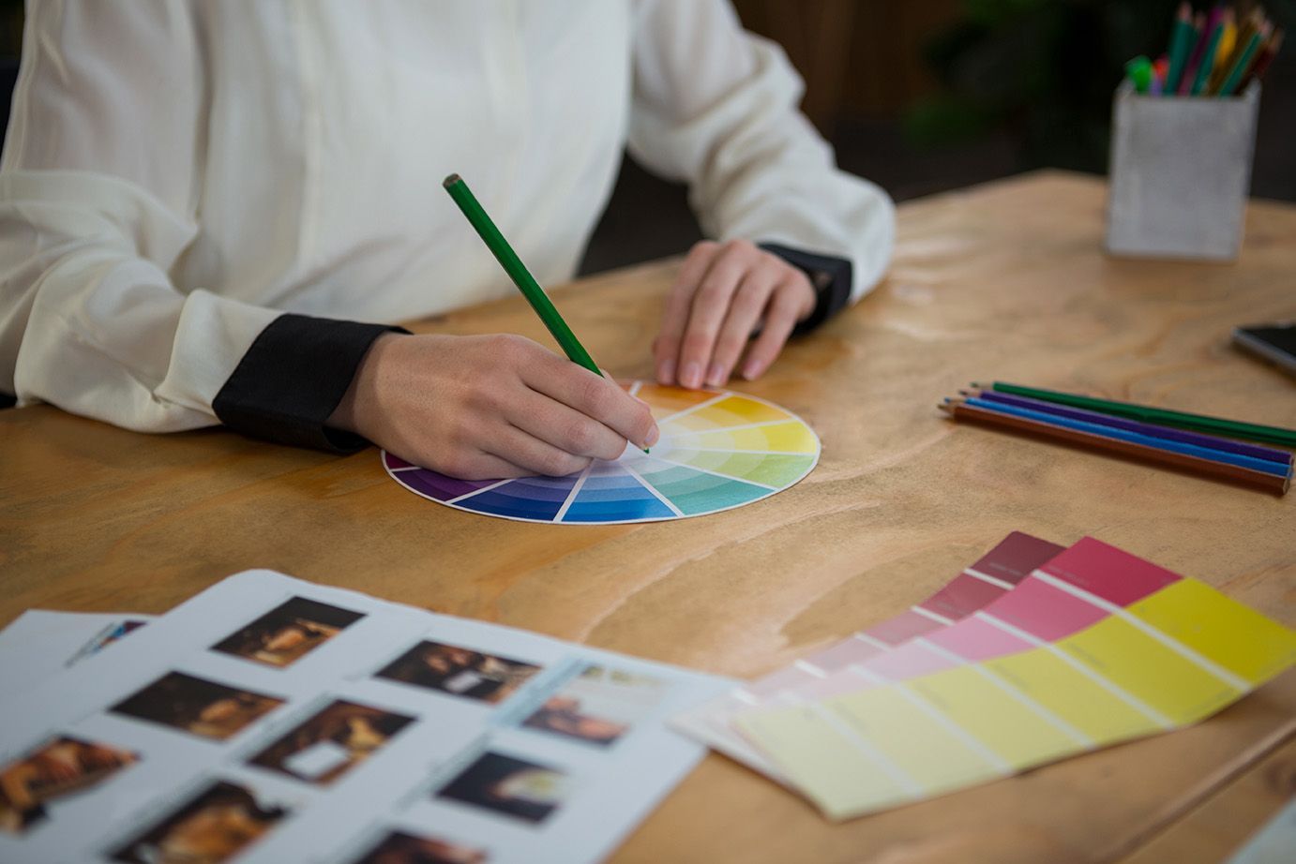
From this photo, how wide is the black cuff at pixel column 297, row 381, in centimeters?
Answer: approximately 6.9 centimeters
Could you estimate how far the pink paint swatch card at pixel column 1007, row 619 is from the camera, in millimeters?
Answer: approximately 685 millimeters
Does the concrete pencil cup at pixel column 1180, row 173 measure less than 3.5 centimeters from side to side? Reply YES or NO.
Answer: NO
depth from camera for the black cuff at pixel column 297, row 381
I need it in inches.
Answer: approximately 32.9 inches
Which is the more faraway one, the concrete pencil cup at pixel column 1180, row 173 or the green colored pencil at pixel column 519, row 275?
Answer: the concrete pencil cup
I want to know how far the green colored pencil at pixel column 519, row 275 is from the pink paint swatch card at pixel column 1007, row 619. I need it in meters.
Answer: approximately 0.267 meters
